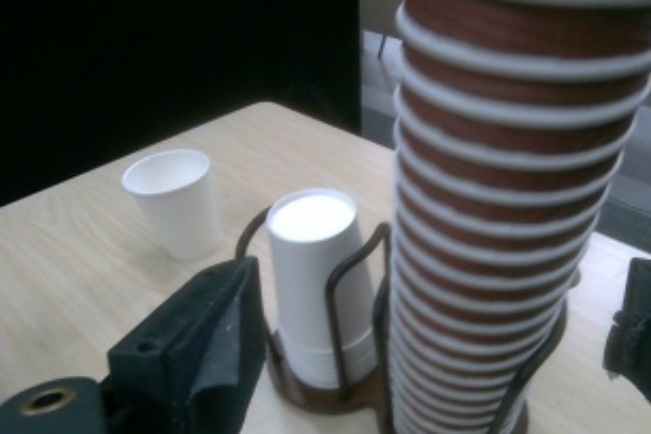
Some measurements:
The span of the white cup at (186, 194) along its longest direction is 10.7 centimetres.
